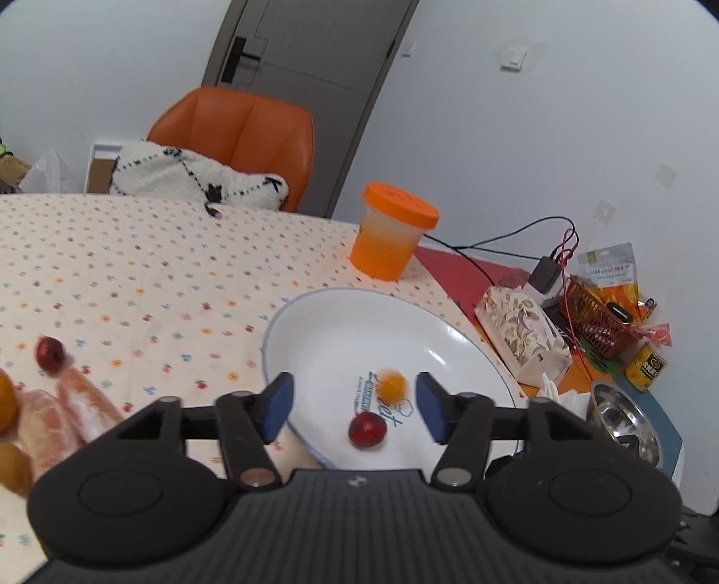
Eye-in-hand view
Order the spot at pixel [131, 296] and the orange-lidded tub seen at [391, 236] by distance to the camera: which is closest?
spot at pixel [131, 296]
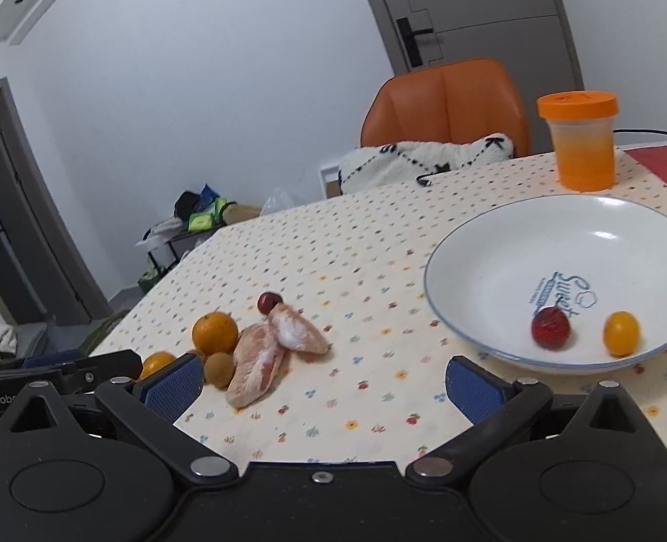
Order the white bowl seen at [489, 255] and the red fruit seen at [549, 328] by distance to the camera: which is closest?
red fruit
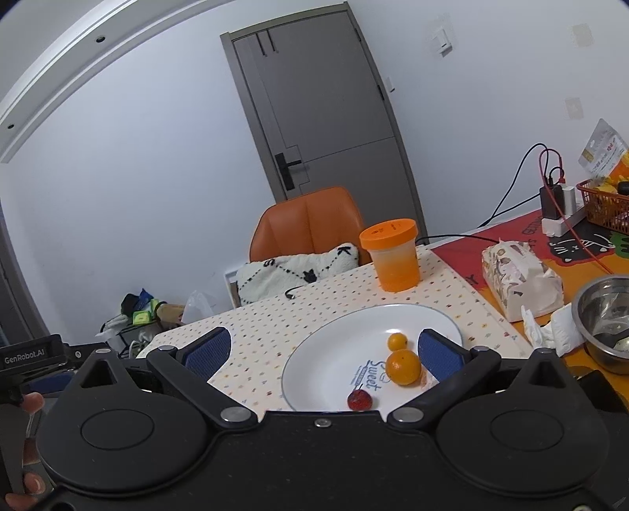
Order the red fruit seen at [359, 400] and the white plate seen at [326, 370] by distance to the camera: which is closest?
red fruit
